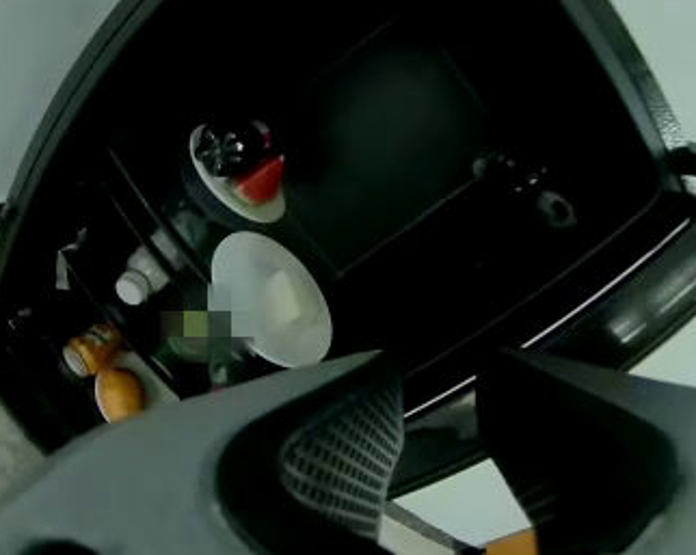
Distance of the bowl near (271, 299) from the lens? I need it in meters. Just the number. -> 0.348
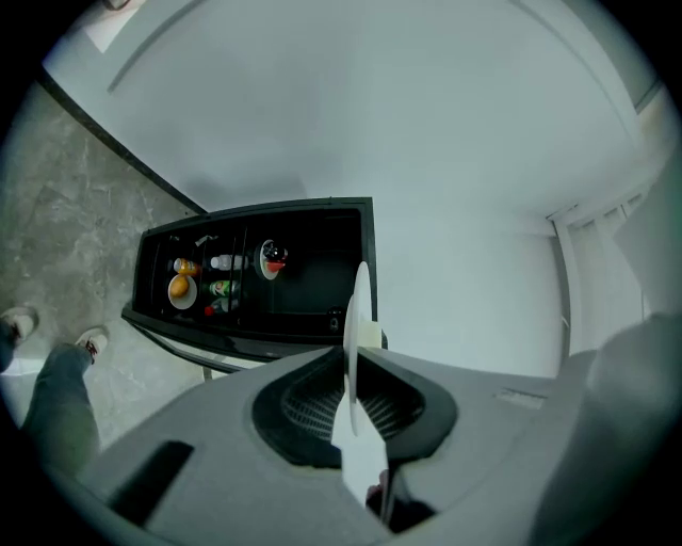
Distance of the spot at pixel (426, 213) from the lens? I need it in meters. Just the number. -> 0.828
